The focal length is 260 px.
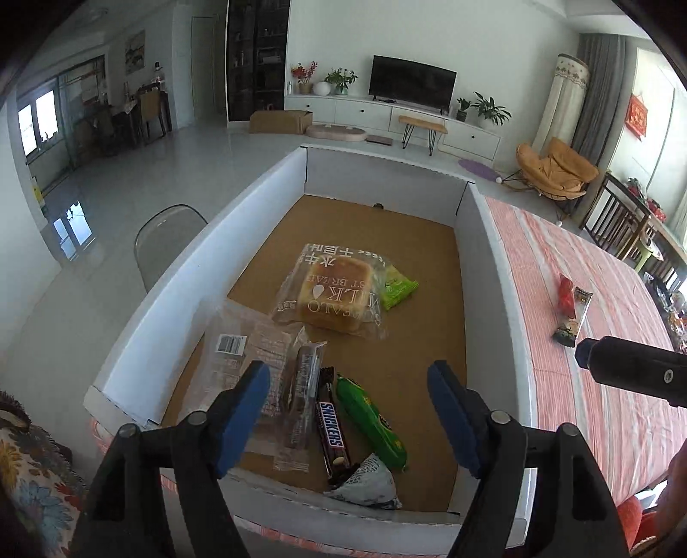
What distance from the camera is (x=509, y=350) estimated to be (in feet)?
0.582

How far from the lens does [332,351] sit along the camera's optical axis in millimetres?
263

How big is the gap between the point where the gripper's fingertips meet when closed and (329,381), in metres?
0.100

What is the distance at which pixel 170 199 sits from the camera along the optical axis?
1.469 metres

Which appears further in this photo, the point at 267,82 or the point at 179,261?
the point at 267,82

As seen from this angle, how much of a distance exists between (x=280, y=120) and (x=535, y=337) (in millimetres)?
2762

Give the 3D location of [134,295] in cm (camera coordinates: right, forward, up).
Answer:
(-101.0, 95.3, -0.4)

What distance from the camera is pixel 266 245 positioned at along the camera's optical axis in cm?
35.8

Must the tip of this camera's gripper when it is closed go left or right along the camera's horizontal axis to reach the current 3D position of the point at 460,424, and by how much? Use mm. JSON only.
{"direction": "right", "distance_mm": 36}

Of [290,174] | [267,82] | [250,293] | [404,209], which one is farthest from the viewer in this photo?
[267,82]

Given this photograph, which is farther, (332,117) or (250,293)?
(332,117)

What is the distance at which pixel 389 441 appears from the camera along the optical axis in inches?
7.55

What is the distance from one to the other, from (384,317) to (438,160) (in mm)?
2371

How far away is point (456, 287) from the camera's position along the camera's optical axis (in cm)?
34.3

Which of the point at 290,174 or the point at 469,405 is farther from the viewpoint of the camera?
the point at 290,174

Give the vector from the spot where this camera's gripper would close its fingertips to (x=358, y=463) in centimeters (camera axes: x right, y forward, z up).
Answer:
(1.0, 5.9, -10.7)

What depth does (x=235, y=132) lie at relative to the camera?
2399mm

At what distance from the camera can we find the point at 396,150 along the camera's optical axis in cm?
214.9

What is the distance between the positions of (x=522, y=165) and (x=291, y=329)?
2194 millimetres

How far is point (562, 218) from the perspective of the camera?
1.764m

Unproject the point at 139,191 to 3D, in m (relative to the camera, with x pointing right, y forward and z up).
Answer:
(-1.724, 1.564, 0.860)

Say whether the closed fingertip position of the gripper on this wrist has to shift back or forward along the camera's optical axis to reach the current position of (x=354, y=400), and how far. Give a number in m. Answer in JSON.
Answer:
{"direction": "forward", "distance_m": 0.081}

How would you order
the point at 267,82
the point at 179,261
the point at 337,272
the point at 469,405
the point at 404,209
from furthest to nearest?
the point at 267,82, the point at 404,209, the point at 337,272, the point at 179,261, the point at 469,405

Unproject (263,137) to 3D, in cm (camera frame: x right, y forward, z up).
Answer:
(-85.0, 224.2, 159.2)

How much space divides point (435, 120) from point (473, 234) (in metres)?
2.497

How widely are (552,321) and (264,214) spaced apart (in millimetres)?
456

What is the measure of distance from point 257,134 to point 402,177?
2.670 metres
